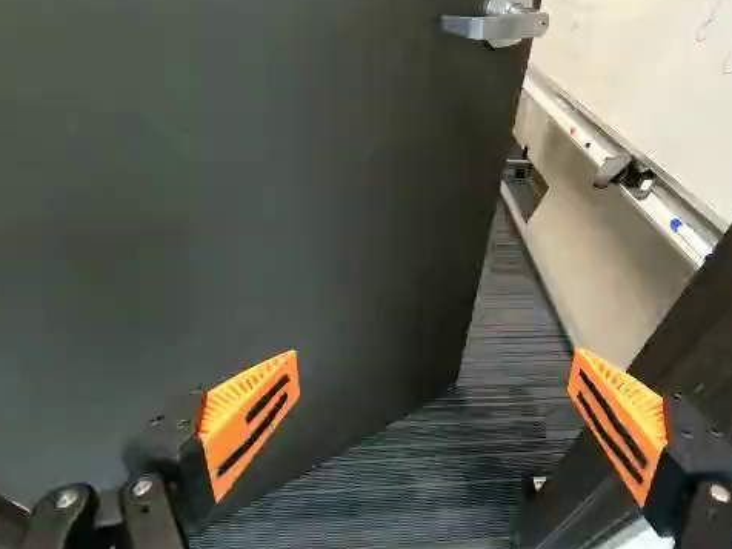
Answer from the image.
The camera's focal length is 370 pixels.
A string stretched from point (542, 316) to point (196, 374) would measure 1214 millimeters.
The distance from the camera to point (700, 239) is 615 millimeters.
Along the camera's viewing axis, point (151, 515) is 106 millimeters out.
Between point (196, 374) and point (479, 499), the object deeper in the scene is point (479, 499).
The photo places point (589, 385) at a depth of 151 millimeters.
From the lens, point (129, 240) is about 458 millimeters away.
